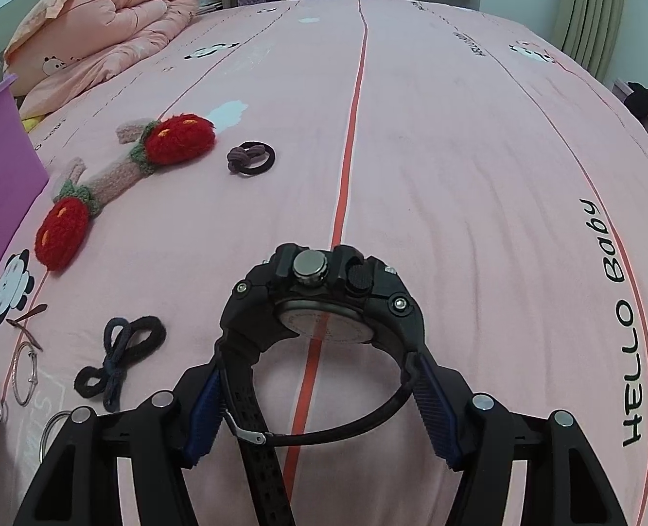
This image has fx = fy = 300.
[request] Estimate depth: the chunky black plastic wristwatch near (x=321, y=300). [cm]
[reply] 8.7 cm
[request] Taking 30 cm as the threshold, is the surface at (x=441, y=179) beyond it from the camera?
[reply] no
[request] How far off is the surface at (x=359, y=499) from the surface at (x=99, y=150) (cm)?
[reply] 46.0 cm
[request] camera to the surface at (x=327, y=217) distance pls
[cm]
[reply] 18.9 cm
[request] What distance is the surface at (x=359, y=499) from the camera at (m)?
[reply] 0.100 m
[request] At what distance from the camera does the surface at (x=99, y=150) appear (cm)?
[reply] 30.3 cm
